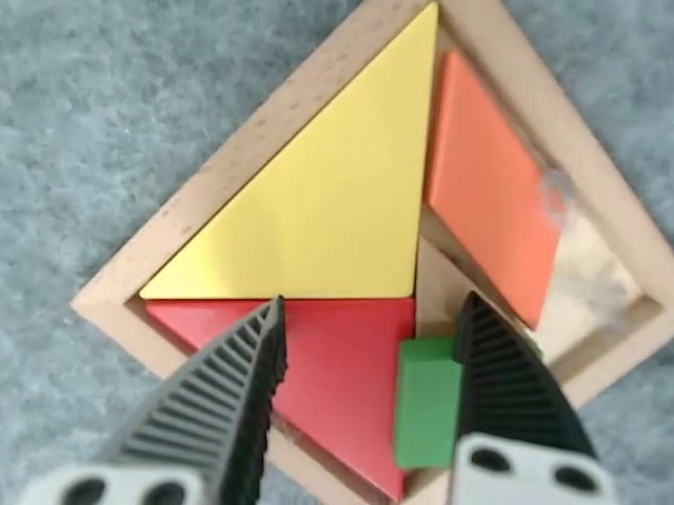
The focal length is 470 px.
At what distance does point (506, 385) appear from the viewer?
3.59 inches

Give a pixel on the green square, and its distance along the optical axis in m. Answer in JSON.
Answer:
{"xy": [427, 400], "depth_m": 0.126}

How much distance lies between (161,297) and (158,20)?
0.214ft

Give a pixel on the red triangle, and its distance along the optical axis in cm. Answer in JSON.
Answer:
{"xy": [338, 368], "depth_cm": 13.0}

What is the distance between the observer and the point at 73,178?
119 mm

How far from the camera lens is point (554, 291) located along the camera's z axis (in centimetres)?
13.5

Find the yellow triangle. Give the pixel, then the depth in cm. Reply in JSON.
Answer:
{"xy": [328, 211], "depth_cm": 11.5}

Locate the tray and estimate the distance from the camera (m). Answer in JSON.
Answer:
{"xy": [210, 196], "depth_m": 0.113}

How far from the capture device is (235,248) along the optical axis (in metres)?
0.12

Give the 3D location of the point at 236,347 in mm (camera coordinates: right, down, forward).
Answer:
(-22, 21, 105)

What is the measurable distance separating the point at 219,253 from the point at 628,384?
5.16 inches

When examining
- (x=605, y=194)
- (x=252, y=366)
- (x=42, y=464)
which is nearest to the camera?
(x=252, y=366)

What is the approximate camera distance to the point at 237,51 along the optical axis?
0.369 feet

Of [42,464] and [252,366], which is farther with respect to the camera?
[42,464]

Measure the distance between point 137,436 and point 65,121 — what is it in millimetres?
78

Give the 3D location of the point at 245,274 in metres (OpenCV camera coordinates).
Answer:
(-0.022, 0.005, 0.119)

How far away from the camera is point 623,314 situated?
13.5cm

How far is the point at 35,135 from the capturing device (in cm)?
11.5

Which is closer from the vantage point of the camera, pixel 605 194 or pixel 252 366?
pixel 252 366

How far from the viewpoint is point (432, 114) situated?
11.4cm

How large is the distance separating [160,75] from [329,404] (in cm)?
9.6
